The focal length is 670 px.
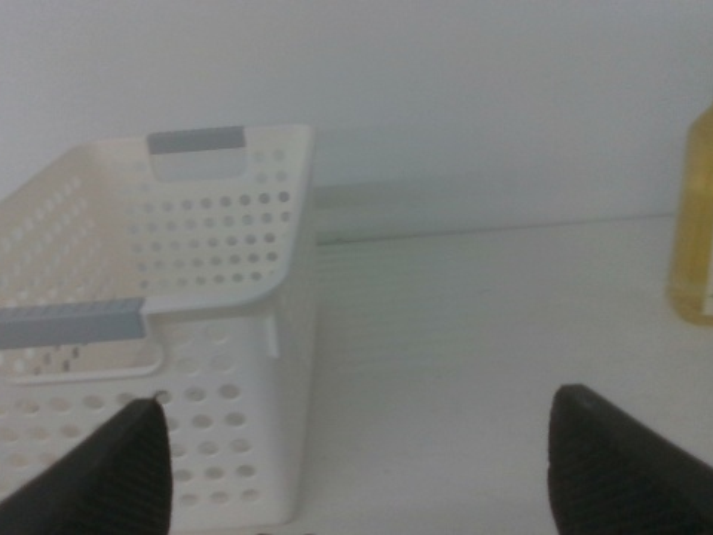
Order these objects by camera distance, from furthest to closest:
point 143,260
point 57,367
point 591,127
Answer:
1. point 591,127
2. point 143,260
3. point 57,367

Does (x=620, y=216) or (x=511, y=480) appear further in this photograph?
(x=620, y=216)

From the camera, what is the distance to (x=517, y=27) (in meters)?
0.56

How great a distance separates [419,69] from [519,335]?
0.803 ft

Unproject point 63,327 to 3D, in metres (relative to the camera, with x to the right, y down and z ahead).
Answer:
(-0.115, 0.024, 0.262)

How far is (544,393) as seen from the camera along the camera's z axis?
419mm

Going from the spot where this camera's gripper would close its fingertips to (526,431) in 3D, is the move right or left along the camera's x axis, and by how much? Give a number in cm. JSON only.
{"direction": "right", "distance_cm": 9.6}

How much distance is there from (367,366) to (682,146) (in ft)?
1.18

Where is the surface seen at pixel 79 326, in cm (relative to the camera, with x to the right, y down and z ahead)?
(-10.8, 2.3, 26.2)

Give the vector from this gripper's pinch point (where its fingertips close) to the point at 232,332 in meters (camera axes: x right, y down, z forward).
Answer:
(-0.052, -0.003, 0.152)

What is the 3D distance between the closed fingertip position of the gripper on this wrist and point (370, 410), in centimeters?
30.7

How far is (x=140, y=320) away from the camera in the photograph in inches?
10.28

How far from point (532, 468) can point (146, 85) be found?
44.1cm

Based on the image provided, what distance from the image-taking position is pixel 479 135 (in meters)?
0.60

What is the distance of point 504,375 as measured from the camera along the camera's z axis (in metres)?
0.44

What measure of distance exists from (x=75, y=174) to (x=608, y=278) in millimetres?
412

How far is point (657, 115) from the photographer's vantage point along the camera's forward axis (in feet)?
1.94

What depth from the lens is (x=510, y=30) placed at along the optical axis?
1.833 feet

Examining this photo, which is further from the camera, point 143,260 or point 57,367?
point 143,260

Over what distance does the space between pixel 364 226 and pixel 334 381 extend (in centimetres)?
22.8

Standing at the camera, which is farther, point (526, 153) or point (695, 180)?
point (526, 153)

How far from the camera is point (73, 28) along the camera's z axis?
1.828 feet

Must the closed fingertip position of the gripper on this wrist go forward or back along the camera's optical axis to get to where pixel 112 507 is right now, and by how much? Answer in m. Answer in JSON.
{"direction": "back", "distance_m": 0.028}

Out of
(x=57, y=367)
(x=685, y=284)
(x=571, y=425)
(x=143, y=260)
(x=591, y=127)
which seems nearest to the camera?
(x=571, y=425)

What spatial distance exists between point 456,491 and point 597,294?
231mm

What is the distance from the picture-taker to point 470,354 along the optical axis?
464 mm

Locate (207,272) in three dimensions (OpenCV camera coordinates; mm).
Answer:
(-122, 4, 548)
